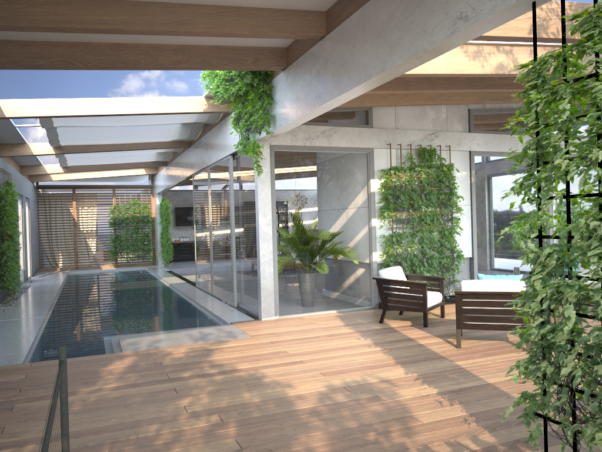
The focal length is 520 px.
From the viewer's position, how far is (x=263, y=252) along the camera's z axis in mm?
7867

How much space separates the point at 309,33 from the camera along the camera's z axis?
5.44 m

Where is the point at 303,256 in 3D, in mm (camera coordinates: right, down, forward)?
(42, 475, 8181)

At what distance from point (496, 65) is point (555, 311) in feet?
15.4

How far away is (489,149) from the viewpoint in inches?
374

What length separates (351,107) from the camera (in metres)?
8.03

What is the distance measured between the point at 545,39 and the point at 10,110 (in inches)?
285

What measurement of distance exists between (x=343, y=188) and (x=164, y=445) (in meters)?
5.62

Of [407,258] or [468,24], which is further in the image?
[407,258]

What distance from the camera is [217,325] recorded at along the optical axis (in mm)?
8059

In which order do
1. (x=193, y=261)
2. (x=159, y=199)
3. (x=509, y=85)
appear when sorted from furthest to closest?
(x=193, y=261)
(x=159, y=199)
(x=509, y=85)

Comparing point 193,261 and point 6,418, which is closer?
point 6,418

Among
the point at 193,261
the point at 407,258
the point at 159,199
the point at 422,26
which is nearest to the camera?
the point at 422,26

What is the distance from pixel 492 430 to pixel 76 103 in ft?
24.2

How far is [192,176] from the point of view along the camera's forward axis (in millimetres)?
12720

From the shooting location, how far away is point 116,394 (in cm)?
457

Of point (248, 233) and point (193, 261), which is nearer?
point (248, 233)

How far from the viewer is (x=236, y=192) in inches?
367

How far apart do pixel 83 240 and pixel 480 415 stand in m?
18.8

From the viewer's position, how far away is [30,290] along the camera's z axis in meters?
12.9

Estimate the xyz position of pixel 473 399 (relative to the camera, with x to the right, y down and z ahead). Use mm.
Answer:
(1379, 1384, 4167)

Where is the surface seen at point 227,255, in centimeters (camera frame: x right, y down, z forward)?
(-136, 54, 972)

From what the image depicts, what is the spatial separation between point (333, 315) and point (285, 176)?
227 centimetres
